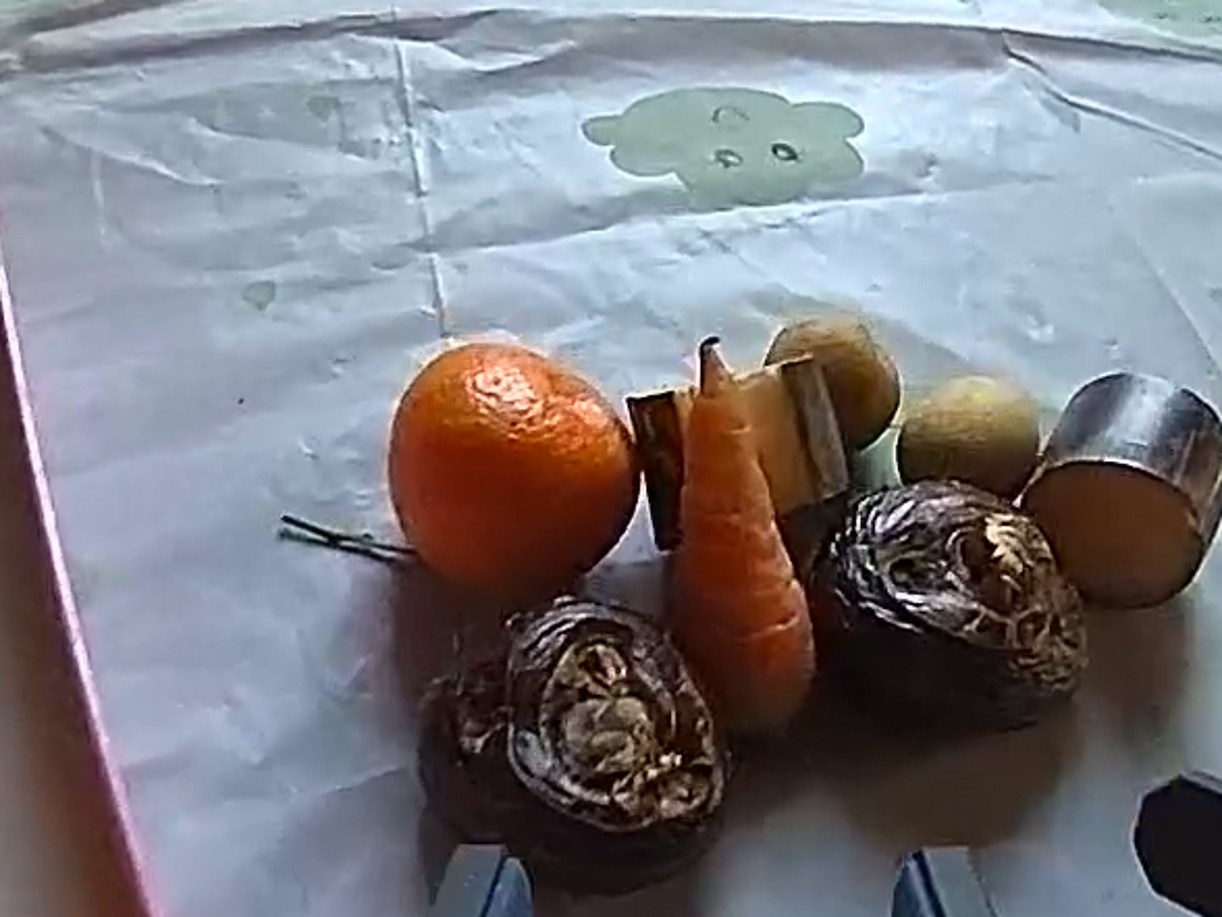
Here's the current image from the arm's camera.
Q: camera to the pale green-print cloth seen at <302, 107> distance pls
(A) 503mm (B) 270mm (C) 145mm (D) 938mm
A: (B) 270mm
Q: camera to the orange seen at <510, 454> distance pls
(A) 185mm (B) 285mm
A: (A) 185mm
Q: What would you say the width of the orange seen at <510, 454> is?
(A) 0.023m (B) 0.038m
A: (B) 0.038m
